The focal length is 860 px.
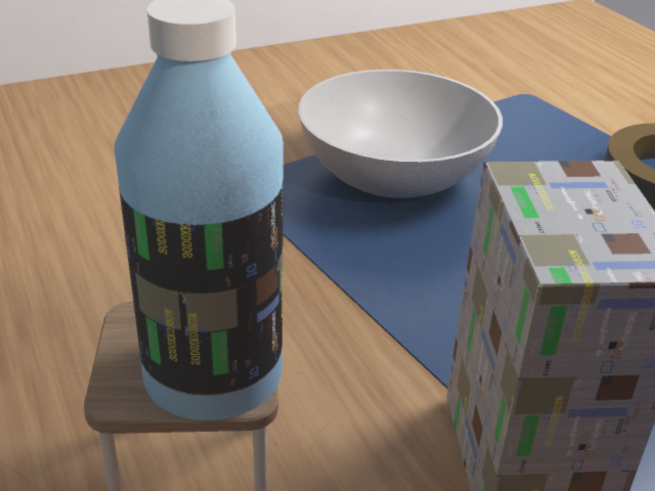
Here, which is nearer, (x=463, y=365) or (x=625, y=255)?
(x=625, y=255)

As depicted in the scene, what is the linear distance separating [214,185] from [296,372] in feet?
0.767

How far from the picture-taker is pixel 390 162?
60.7 centimetres

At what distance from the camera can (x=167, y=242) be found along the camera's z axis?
0.315 meters

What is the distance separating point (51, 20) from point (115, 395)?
21.28 inches

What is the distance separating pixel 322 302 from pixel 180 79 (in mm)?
292

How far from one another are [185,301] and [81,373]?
0.674 ft

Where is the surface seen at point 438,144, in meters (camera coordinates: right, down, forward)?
(0.094, -0.085, 0.723)

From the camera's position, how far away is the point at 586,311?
0.338 meters

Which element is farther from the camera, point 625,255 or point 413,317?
point 413,317

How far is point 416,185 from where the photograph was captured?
2.055ft

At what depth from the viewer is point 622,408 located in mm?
372

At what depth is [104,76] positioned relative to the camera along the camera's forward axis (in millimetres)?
845

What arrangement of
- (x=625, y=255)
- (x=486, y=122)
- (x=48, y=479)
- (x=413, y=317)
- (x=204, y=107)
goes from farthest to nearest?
(x=486, y=122)
(x=413, y=317)
(x=48, y=479)
(x=625, y=255)
(x=204, y=107)

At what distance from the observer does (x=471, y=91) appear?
70.8 cm

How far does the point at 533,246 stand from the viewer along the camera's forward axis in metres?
0.349

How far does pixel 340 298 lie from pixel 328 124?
0.197 metres

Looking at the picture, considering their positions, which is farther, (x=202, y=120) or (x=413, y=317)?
(x=413, y=317)

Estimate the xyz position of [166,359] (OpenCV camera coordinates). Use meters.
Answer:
(-0.066, 0.047, 0.351)

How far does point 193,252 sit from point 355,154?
1.024 ft

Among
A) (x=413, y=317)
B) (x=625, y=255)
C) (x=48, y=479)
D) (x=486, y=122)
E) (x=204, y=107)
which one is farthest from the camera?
(x=486, y=122)

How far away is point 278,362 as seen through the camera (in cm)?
38.0

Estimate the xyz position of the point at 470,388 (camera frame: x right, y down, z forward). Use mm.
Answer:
(73, 73, 439)
